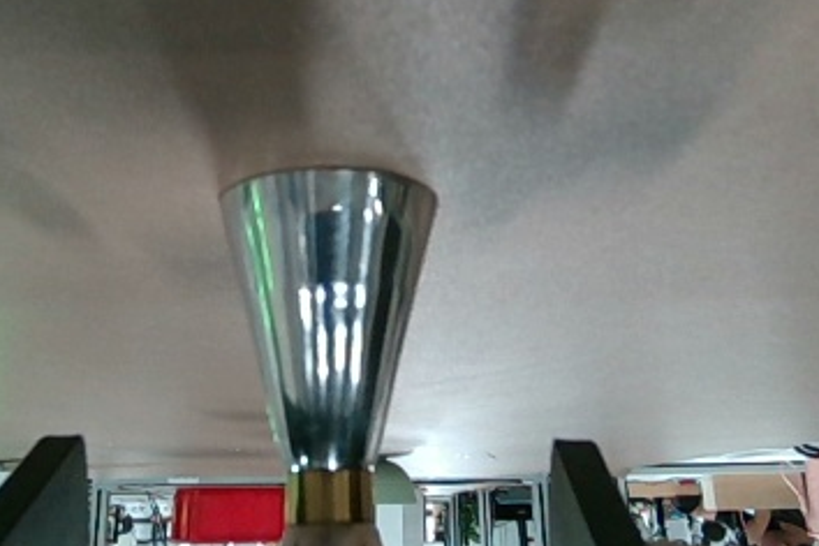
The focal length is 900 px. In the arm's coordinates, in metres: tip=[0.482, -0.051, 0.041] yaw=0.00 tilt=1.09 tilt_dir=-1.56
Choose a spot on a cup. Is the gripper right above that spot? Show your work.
Cup: at (327, 292)
Going straight down, the gripper lands at: (313, 228)
Error right in the image ~ 0.004 m
Error up in the image ~ 0.026 m (measured parallel to the ground, though from here the point appears below the landing spot)
Image right, in the arm's axes = (cos(yaw), sin(yaw)) = (cos(0.00), sin(0.00)) = (1.000, 0.000)
Image up, in the arm's axes = (-sin(yaw), cos(yaw)) = (0.000, 1.000)
Move = error right * image right + error up * image up = 0.004 * (1.000, 0.000) + 0.026 * (0.000, 1.000) = (0.004, 0.026) m
Goal = tip + move = (0.482, -0.051) + (0.004, 0.026) = (0.486, -0.025) m
Distance to move = sqrt(0.004**2 + 0.026**2) = 0.026 m
Lined up (within 0.02 m)? 0.026 >= 0.02, so no
